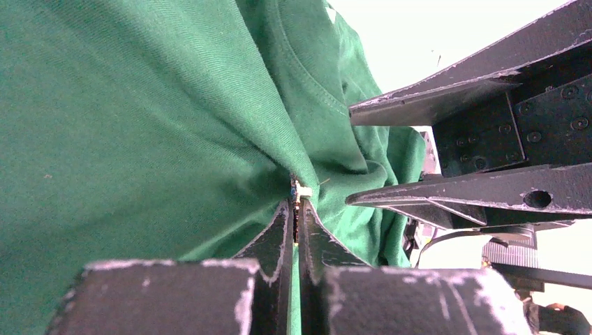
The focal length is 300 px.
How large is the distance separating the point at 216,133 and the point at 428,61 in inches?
18.48

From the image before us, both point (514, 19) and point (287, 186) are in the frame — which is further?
point (514, 19)

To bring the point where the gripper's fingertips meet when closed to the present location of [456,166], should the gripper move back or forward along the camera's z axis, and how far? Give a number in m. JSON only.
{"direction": "forward", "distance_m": 0.034}

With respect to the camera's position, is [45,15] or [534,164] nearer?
[45,15]

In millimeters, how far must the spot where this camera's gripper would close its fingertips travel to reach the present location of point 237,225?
30

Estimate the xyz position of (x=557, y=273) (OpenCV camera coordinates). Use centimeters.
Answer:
(289.2, 119.0, 337.2)

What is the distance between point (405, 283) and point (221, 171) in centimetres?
11.6

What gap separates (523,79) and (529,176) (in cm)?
4.8

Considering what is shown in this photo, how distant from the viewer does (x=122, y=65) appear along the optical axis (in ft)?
0.36

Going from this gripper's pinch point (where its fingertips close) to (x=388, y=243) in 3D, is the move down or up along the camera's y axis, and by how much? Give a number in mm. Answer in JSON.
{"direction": "down", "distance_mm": 61}

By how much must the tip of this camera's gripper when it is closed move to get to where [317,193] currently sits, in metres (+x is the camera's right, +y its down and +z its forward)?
(0.011, -0.006, 0.006)

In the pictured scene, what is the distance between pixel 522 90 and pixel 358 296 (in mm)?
167

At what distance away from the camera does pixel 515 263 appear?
11.739 ft

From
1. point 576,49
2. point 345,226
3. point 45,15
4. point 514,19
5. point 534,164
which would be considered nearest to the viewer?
point 45,15

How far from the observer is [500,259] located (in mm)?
3668

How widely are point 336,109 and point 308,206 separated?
6.7 cm

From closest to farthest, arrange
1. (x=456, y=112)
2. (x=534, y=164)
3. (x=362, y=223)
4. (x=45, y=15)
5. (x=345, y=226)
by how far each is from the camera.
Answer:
(x=45, y=15)
(x=534, y=164)
(x=456, y=112)
(x=345, y=226)
(x=362, y=223)

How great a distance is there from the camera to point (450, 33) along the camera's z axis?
530 mm

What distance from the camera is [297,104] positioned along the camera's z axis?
0.523 feet

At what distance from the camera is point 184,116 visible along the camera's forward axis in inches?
4.93

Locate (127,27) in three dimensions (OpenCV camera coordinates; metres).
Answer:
(-0.060, -0.049, 0.104)

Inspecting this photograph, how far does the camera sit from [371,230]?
0.29 m

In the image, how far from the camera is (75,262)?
0.11m

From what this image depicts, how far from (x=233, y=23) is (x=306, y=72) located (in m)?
0.05

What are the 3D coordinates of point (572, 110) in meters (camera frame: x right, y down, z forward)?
(0.123, -0.026, 0.135)

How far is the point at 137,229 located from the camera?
0.390 ft
